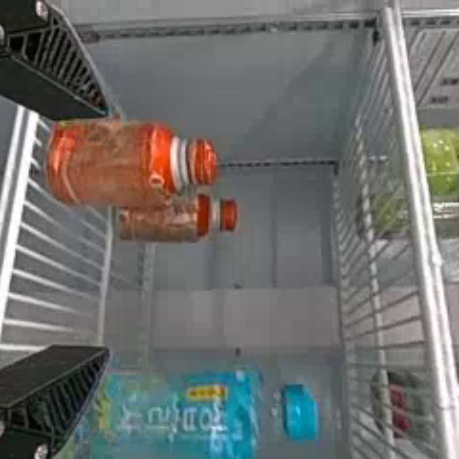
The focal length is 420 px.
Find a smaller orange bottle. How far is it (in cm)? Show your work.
Position in the image: (178, 224)
Endpoints: (119, 218), (236, 218)
Size in the image = 236 - 119 = 117 px
Actual size ~ 12.5 cm
Depth = focal length * actual size / size in the image = 420 * 12.5 / 117 = 44.9 cm
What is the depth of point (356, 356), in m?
0.543
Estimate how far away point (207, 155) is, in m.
0.330
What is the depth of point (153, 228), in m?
0.446
